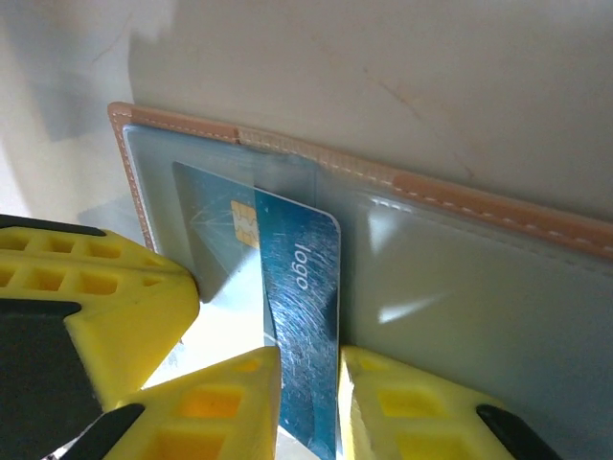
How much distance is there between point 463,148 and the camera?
60 mm

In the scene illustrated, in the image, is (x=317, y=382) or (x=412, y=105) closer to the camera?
(x=412, y=105)

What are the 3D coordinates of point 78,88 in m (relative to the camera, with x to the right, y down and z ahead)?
(-0.087, -0.054, 0.143)

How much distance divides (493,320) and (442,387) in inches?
0.62

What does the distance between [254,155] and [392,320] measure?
4.8 cm

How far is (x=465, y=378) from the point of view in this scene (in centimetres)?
7.9

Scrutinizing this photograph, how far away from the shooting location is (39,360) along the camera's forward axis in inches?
3.51

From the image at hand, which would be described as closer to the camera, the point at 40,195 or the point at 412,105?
the point at 412,105

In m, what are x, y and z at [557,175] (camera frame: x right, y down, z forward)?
(0.036, -0.008, 0.053)

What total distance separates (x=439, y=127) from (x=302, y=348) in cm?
6.3

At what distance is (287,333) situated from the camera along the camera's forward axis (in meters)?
0.098

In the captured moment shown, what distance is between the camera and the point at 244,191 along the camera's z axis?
0.089 meters

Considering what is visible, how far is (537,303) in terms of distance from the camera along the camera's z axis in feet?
0.205

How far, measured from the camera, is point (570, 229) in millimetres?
55

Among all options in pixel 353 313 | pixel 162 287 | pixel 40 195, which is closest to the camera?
pixel 353 313

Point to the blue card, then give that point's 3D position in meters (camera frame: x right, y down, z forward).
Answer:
[300,278], at (-0.001, 0.011, 0.087)

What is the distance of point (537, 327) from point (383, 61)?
52 millimetres

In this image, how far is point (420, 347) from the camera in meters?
0.083
